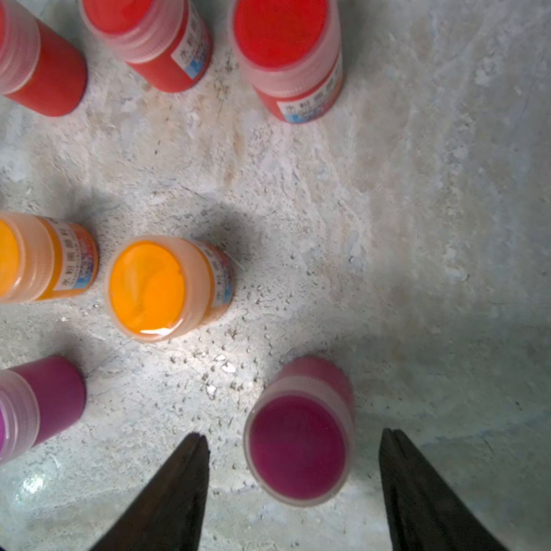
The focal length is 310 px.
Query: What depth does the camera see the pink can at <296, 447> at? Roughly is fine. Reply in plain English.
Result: Depth: 9 cm.
